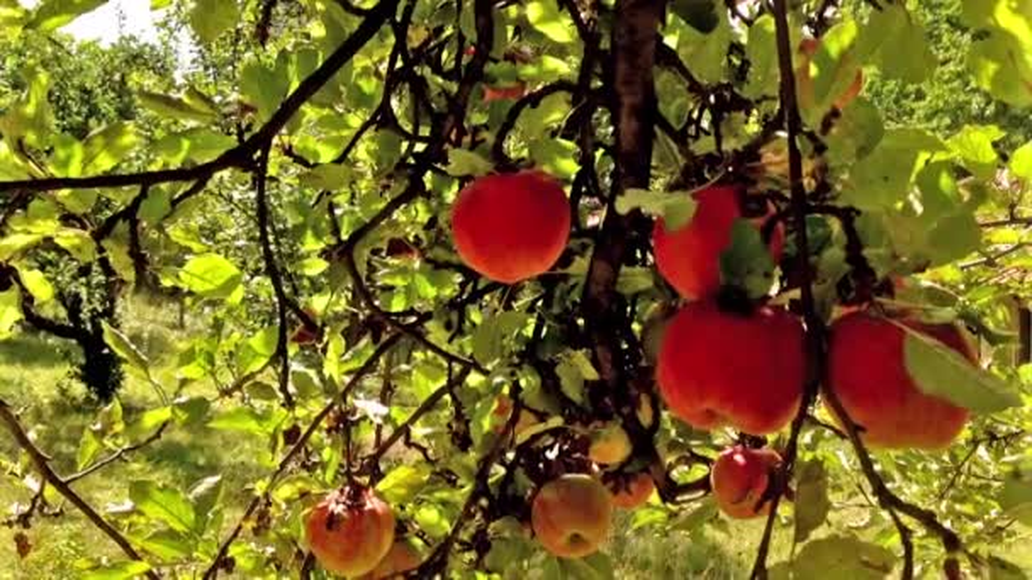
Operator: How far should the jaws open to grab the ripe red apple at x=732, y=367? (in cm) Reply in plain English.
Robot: Something like 7.5 cm.
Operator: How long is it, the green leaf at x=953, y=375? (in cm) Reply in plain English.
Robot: I'd guess 6.7 cm.
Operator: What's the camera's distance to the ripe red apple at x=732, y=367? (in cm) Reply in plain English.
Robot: Roughly 89.5 cm from the viewpoint.
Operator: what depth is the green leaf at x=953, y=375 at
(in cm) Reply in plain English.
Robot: Approximately 77.0 cm.
